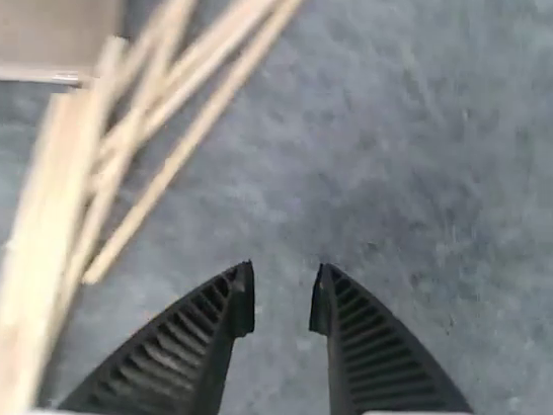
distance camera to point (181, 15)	8.4 in.
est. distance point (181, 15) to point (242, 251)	4.5 in.
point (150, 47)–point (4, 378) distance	6.1 in.
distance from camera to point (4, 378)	7.4 in.
